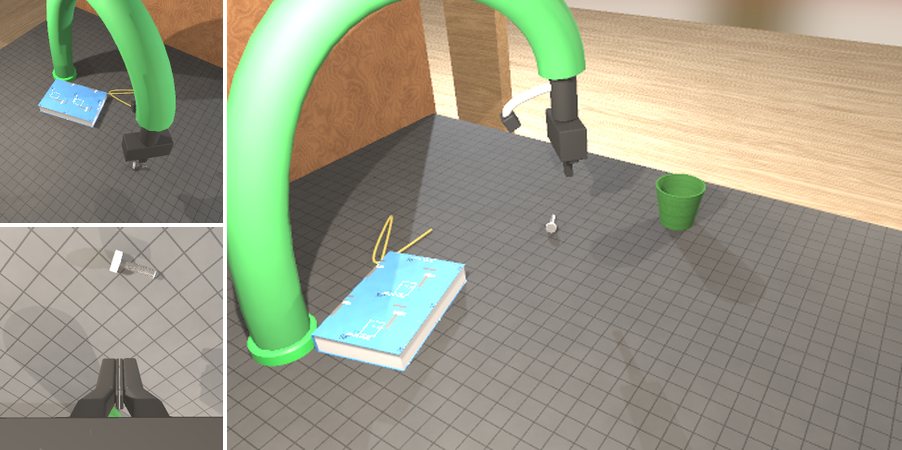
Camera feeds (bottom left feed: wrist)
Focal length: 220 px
How far ahead of the fingertips is the bolt at (129,265), measured along the gripper's pointing direction? 0.096 m
Looking at the wrist camera feed, what's the up/down separation between the bolt at (129,265) and the gripper's pointing line? up: 0.035 m
How far should the hand move laterally to line up with the bolt at (129,265)? right: 0.010 m
